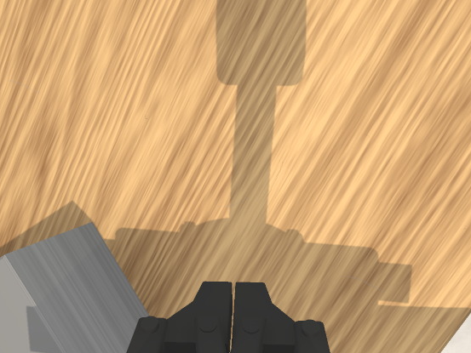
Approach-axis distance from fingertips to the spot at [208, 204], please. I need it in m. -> 0.050 metres
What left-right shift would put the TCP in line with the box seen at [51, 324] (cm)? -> left: 5.8 centimetres
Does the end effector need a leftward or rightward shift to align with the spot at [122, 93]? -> left
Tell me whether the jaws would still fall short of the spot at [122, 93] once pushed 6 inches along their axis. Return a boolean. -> false
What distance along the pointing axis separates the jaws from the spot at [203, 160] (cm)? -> 5.8 centimetres
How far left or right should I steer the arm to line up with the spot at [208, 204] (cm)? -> left: 1.3 centimetres
